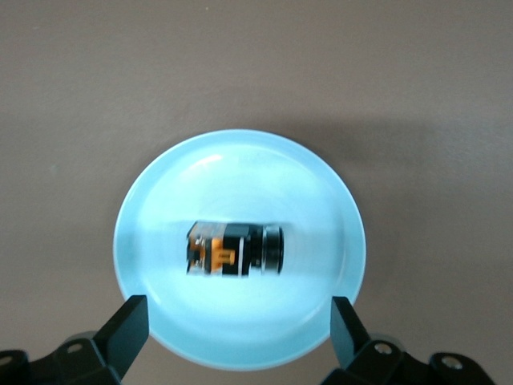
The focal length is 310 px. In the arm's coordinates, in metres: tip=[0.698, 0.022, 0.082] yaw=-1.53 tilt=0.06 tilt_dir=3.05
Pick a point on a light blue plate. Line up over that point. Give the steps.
Light blue plate: pixel (257, 321)
Spot straight below the gripper: (244, 276)
Error right in the picture ≈ 0.008 m
Error up in the picture ≈ -0.052 m
Picture right, in the arm's axes = (cos(yaw), sin(yaw)) = (cos(-1.53), sin(-1.53)) = (0.041, -0.999)
Picture up, in the arm's axes = (-sin(yaw), cos(yaw)) = (0.999, 0.041)
Move = error right · picture right + error up · picture up = 0.008 · (0.041, -0.999) + (-0.052) · (0.999, 0.041) = (-0.052, -0.010) m
Target = tip + move = (0.698, 0.022) + (-0.052, -0.010) = (0.646, 0.012) m
Distance to move = √((-0.052)² + (-0.010)²) = 0.053 m
Lined up already (within 0.02 m)? 0.053 ≥ 0.02, so no
